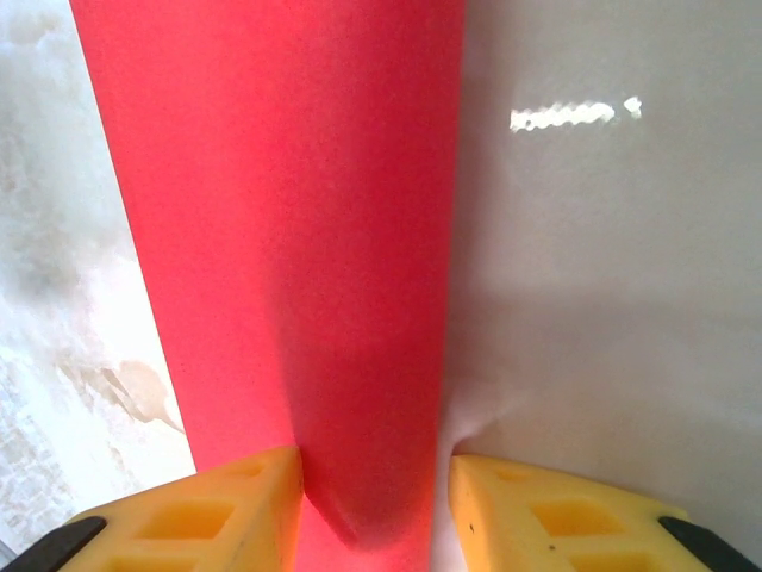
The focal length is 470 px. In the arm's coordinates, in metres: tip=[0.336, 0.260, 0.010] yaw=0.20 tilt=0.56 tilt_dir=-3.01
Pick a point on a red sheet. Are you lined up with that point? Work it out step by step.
Red sheet: at (281, 131)
Where the gripper would land: (384, 468)
Error right in the image ≈ -0.013 m
Error up in the image ≈ 0.064 m
Image right, in the arm's axes = (cos(yaw), sin(yaw)) = (cos(0.20), sin(0.20)) = (0.980, 0.199)
Image up, in the arm's axes = (-sin(yaw), cos(yaw)) = (-0.199, 0.980)
Move = error right × image right + error up × image up = -0.013 × (0.980, 0.199) + 0.064 × (-0.199, 0.980) = (-0.025, 0.060) m
Goal = tip + move = (0.336, 0.260) + (-0.025, 0.060) = (0.311, 0.320) m
Distance to move = √((-0.025)² + 0.060²) = 0.065 m
Lined up (within 0.02 m)? 0.065 ≥ 0.02, so no
